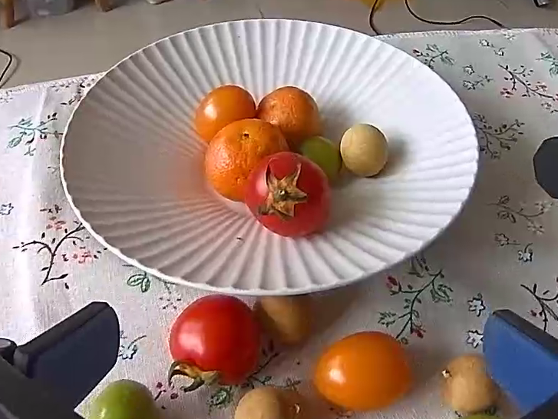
Prompt: Moving the white ribbed plate located at column 133, row 151 which way, left or right, would make it less off-centre in the picture?
Response: right

Prompt: In normalised coordinates running from -1 at the right edge to +1 at the left edge, is the yellow-orange tomato located at column 363, row 370's horizontal coordinate positive or negative?
Response: negative

Prompt: When adding a border on one side to centre the yellow-orange tomato located at column 363, row 370, which side gets the border, right or left?
Response: right

